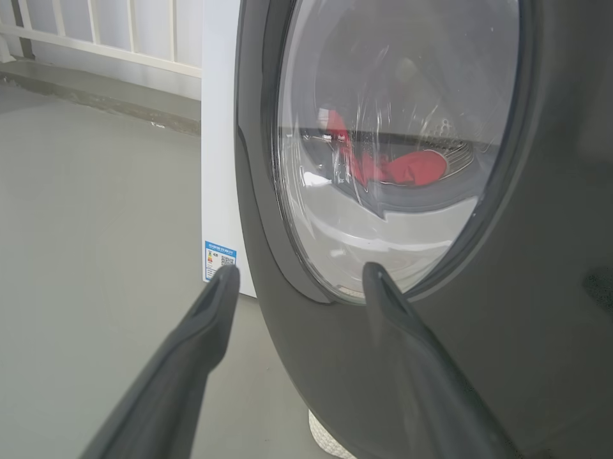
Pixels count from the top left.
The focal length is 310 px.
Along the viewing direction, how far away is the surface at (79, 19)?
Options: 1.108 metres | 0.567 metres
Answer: 1.108 metres
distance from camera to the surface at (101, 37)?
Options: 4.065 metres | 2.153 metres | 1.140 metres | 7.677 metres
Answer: 1.140 metres
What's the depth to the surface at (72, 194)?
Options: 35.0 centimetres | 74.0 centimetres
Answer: 74.0 centimetres
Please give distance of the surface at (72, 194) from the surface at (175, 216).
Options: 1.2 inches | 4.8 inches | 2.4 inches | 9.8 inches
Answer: 9.8 inches
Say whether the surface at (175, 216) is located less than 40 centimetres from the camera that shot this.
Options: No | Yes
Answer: No
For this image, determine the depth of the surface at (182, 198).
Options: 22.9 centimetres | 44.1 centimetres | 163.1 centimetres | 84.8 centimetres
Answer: 84.8 centimetres
